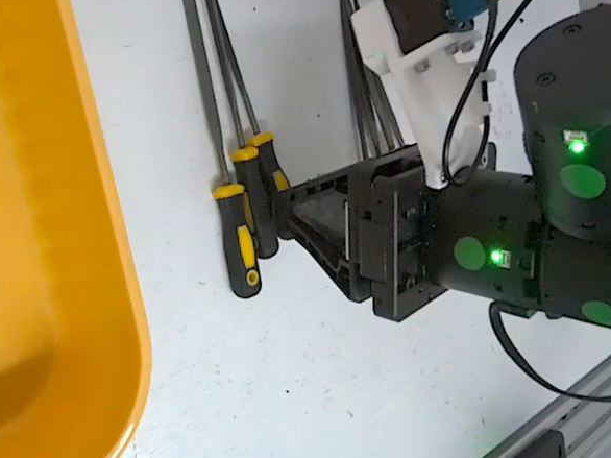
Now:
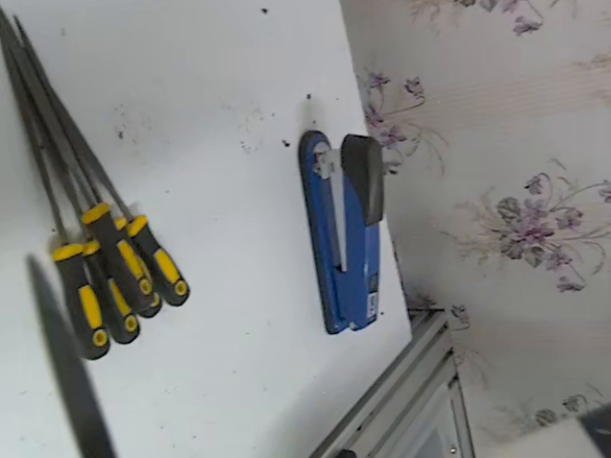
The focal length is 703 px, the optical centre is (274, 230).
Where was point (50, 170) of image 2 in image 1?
[363, 117]
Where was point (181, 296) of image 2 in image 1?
hidden
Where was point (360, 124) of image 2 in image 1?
hidden
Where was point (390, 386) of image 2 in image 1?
[595, 385]
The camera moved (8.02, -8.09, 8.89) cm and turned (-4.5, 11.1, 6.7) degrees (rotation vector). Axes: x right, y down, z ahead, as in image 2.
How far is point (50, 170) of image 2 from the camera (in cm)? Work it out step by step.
Match in image 1: (363, 117)
Lens distortion: small, but non-square pixels can throw off triangulation
Estimated depth ≈ 39.0 cm
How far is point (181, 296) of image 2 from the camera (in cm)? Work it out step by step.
Match in image 1: hidden, so can't triangulate
Estimated depth ≈ 44.5 cm
